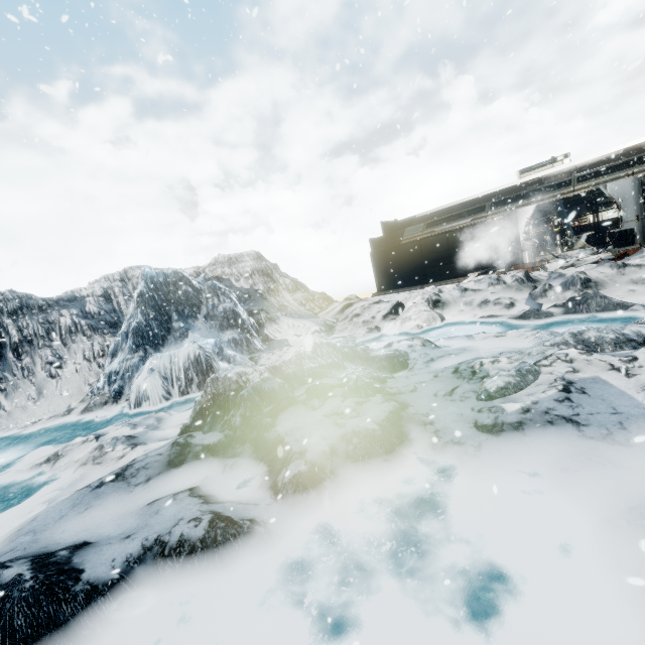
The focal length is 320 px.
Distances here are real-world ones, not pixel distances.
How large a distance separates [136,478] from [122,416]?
223 inches

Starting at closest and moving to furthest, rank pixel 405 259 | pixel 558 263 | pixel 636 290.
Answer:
pixel 636 290
pixel 558 263
pixel 405 259

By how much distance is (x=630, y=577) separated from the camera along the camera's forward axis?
2395 mm

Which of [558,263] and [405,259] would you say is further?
[405,259]

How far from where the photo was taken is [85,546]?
3.66 m

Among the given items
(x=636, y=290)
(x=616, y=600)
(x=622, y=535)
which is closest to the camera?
(x=616, y=600)

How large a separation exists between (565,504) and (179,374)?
9.97m

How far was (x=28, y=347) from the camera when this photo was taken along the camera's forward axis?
44.9 ft

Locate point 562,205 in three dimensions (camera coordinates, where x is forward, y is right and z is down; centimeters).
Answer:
(1989, 1482, -724)

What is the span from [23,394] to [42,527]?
11.0 metres

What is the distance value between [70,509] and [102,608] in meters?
2.37

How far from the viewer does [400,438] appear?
455cm

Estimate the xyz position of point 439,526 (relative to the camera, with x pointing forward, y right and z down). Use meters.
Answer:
(3.35, 1.22, 2.12)

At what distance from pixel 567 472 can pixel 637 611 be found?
1351mm

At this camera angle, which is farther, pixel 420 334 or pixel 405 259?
pixel 405 259

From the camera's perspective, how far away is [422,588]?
9.11 feet

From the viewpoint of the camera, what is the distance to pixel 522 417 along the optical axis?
4359 mm

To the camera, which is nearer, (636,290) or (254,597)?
(254,597)

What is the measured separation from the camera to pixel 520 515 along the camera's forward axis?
10.5 feet

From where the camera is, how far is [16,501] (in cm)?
600

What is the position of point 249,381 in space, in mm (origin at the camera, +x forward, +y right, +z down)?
(6484, -1469, 1185)

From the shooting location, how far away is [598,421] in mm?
3971

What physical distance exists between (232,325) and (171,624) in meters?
12.8
